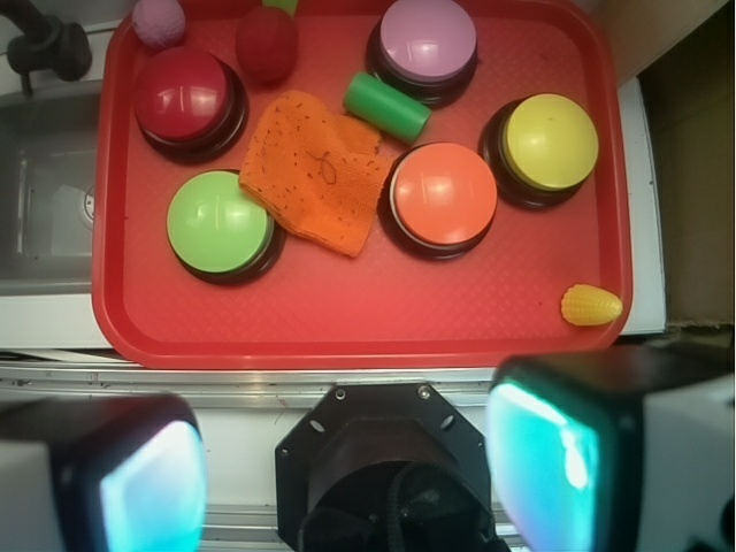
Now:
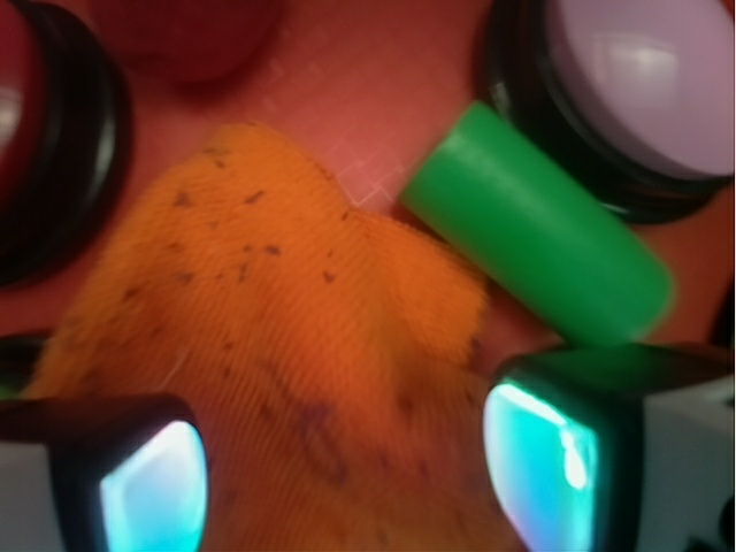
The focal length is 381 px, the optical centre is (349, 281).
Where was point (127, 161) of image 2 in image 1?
[248, 111]
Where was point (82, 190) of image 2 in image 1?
[237, 119]
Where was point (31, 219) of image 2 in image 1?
[222, 127]
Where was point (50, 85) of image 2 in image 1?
[229, 80]
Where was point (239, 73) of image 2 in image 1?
[287, 76]
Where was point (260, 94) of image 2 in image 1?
[296, 83]
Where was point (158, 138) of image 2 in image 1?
[259, 103]
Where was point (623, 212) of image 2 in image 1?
[436, 105]
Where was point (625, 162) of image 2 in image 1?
[423, 83]
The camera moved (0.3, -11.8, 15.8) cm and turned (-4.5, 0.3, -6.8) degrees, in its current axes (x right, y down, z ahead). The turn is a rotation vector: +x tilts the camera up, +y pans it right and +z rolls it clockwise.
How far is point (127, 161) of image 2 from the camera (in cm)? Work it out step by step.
Same point in image 1: (248, 111)
Lens distortion: too large to triangulate
Depth ~ 10.1 cm
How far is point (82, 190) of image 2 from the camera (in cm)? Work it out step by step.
Same point in image 1: (237, 119)
Lens distortion: too large to triangulate
Depth ~ 9.1 cm
